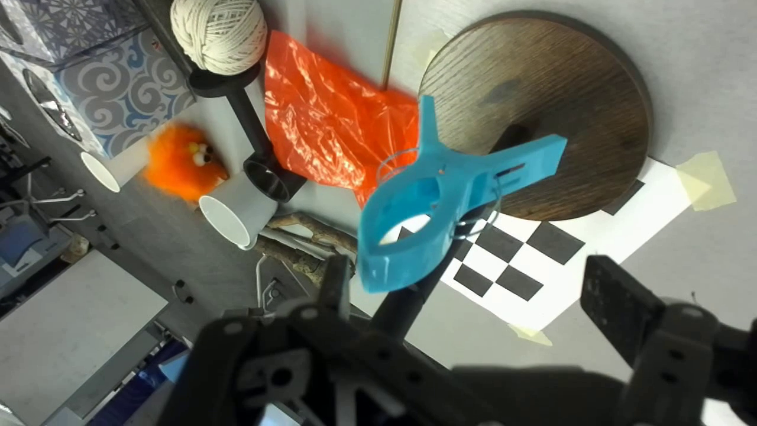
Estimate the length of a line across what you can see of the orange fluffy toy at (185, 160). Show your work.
Real span ≈ 9.7 cm
Endpoints: (154, 185), (207, 144)
Span in pixels = √((207 − 154)² + (185 − 144)²) = 67 px
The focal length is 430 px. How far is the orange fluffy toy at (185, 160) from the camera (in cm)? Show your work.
Depth = focal length × real span / span in pixels = 430 × 9.7 / 67 = 62.3 cm
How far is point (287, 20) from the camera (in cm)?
37.7
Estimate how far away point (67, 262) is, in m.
4.981
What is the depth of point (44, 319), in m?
4.587
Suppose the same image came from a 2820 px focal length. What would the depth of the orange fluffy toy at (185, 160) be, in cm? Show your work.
Depth = focal length × real span / span in pixels = 2820 × 9.7 / 67 = 408.3 cm
